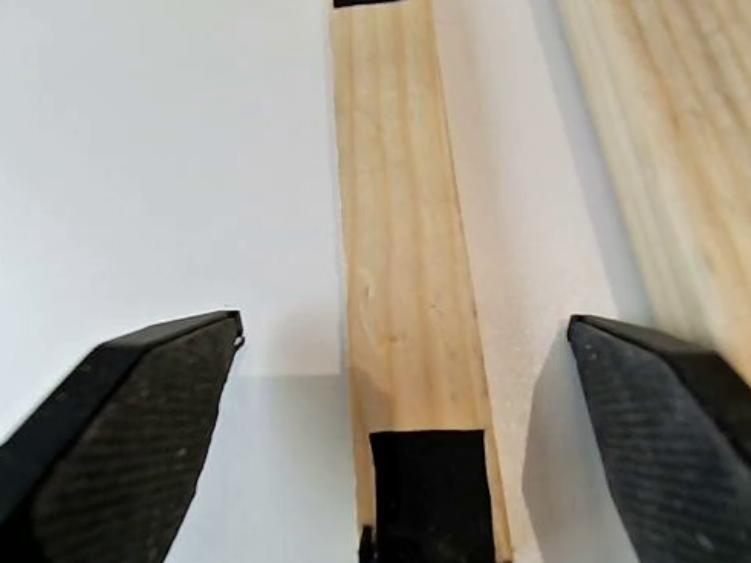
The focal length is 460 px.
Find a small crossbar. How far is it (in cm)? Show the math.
Location: (412, 318)
Edge pixels: (343, 272), (471, 259)
Size in pixels = √((471 - 343)² + (272 - 259)²) = 129 px
Real size ≈ 2.8 cm
Depth = focal length · real size / size in pixels = 460 · 2.8 / 129 = 10.0 cm
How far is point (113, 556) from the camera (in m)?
0.061
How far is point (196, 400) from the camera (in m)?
0.081
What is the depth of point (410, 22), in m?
0.119
